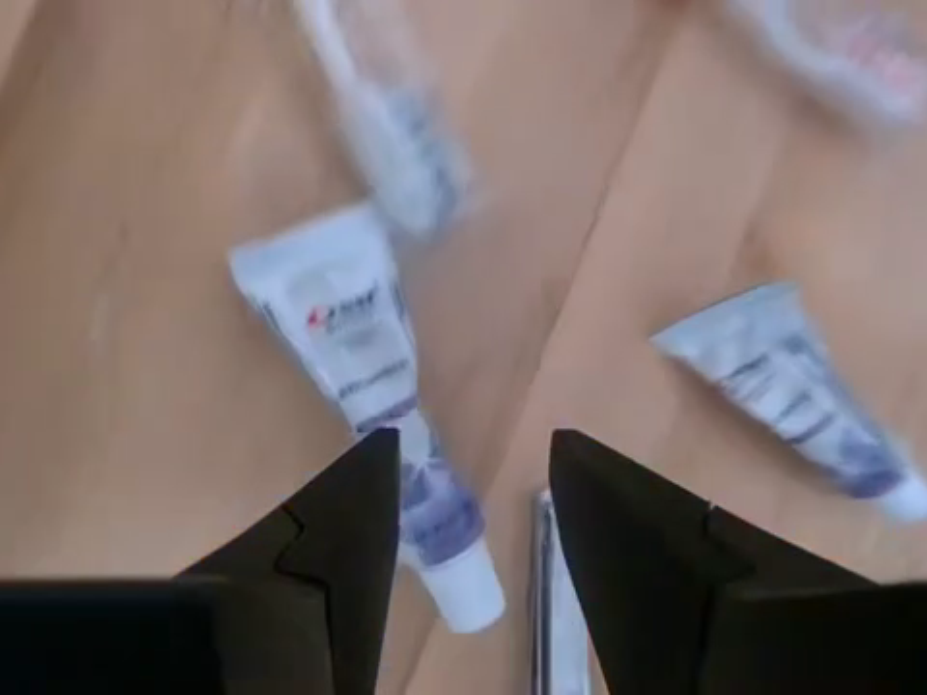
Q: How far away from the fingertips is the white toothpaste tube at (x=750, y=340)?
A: The white toothpaste tube at (x=750, y=340) sits 3.8 in from the gripper's fingertips.
